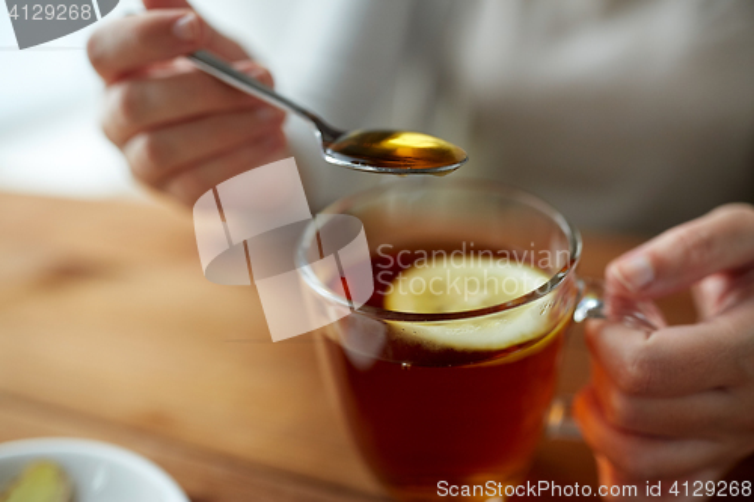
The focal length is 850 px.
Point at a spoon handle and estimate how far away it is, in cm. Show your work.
Position in the image: (258, 91)
Endpoints: (189, 55), (340, 134)
Span in pixels = √((340 − 189)² + (134 − 55)²) = 170 px
Physical span ≈ 5.7 cm
Distance from the camera = focal length × physical span ÷ span in pixels = 850 × 5.7 ÷ 170 = 28.5 cm
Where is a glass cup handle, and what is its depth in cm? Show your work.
Position in the image: (599, 311)
Endpoints: (551, 436), (622, 297)
Span in pixels = √((622 − 551)² + (436 − 297)²) = 156 px
Physical span ≈ 5.0 cm
Distance from the camera = focal length × physical span ÷ span in pixels = 850 × 5.0 ÷ 156 = 27.2 cm
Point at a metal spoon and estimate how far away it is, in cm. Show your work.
Position in the image: (352, 142)
Endpoints: (189, 58), (448, 172)
Span in pixels = √((448 − 189)² + (172 − 58)²) = 283 px
Physical span ≈ 9.1 cm
Distance from the camera = focal length × physical span ÷ span in pixels = 850 × 9.1 ÷ 283 = 27.3 cm
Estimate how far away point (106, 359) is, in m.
0.33
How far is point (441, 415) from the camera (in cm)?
25.0
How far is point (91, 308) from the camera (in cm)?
36.2
